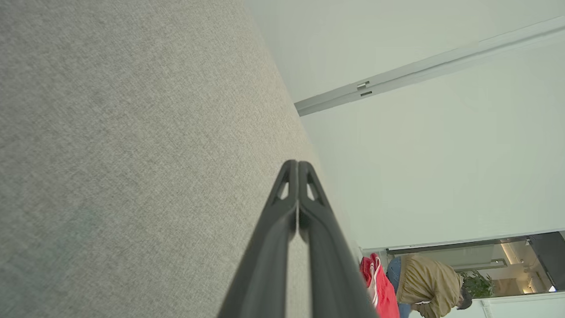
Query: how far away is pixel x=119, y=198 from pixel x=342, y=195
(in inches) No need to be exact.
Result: About 38 inches
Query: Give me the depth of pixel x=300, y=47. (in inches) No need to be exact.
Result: About 26 inches
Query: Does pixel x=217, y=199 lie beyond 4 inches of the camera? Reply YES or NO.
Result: YES
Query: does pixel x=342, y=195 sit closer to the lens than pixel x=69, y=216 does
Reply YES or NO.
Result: NO
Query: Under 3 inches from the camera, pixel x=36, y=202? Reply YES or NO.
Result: NO
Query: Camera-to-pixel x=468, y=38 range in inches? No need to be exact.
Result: About 23 inches
